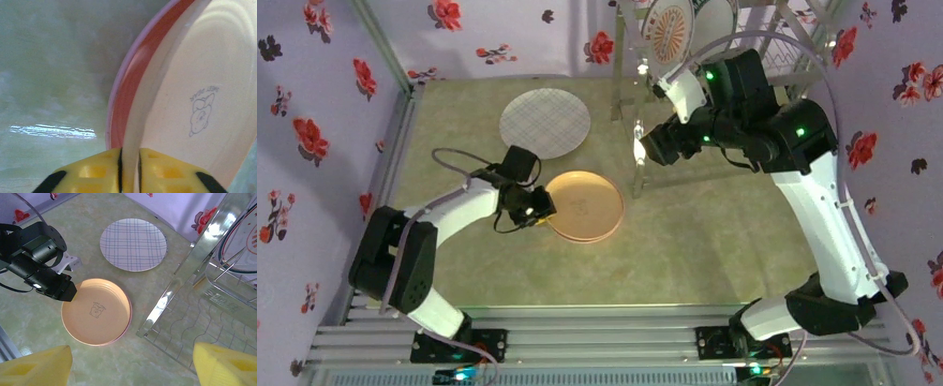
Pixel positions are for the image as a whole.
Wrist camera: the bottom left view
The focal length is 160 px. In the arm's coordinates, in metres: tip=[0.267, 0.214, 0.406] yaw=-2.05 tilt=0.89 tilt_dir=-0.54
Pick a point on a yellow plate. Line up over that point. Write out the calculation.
Yellow plate: at (97, 311)
Going straight down, the gripper lands at: (123, 363)
Error right in the image ≈ -0.084 m
Error up in the image ≈ 0.153 m
Image right, in the arm's axes = (cos(yaw), sin(yaw)) = (cos(-2.05), sin(-2.05)) = (-0.461, -0.887)
Image up, in the arm's axes = (-sin(yaw), cos(yaw)) = (0.887, -0.461)
Move = error right × image right + error up × image up = -0.084 × (-0.461, -0.887) + 0.153 × (0.887, -0.461) = (0.174, 0.004) m
Goal = tip + move = (0.267, 0.214) + (0.174, 0.004) = (0.441, 0.218) m
Length of the move = √(0.174² + 0.004²) = 0.174 m
Lined up already (within 0.02 m)? 0.174 ≥ 0.02, so no
